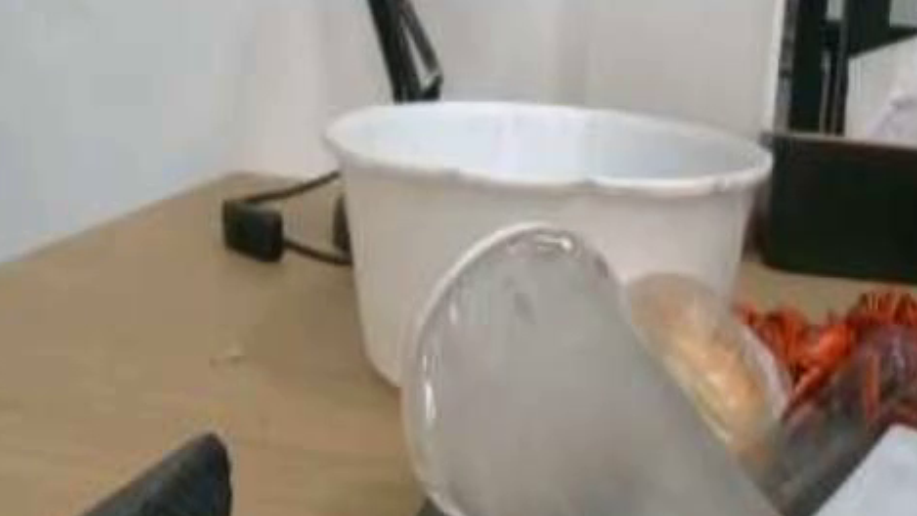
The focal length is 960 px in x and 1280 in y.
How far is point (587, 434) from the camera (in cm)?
25.9
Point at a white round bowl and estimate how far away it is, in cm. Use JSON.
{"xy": [638, 206], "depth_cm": 38.9}
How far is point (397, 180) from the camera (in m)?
0.400
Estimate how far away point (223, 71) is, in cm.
87.3
